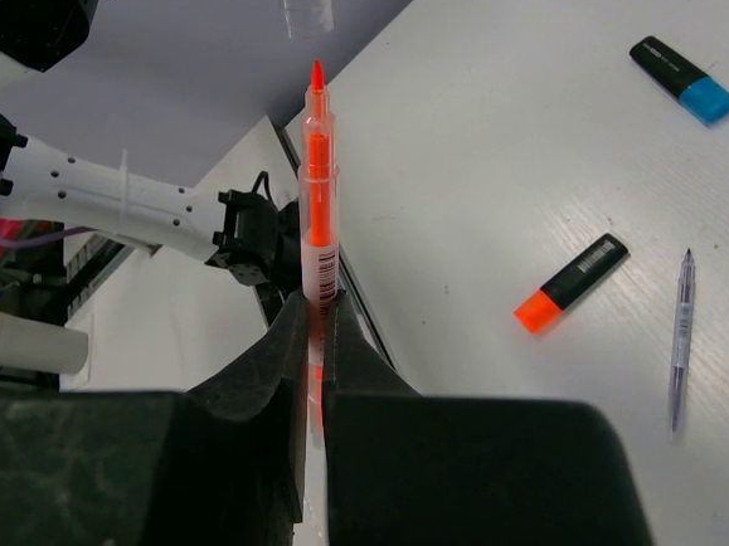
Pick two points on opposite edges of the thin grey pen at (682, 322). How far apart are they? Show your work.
Real size ~ 13.9 cm
Edges: (674, 433), (689, 249)
Size in the image = sqrt((689 - 674)**2 + (433 - 249)**2) = 185 px
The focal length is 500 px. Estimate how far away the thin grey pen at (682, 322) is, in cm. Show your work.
Distance = focal length * real size / size in the image = 500 * 13.9 / 185 = 37.6 cm
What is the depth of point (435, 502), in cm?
2.9
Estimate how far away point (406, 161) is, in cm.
59.1
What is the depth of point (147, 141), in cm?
75.9
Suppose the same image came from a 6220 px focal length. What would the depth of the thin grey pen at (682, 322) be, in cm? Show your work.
Distance = focal length * real size / size in the image = 6220 * 13.9 / 185 = 467.3 cm
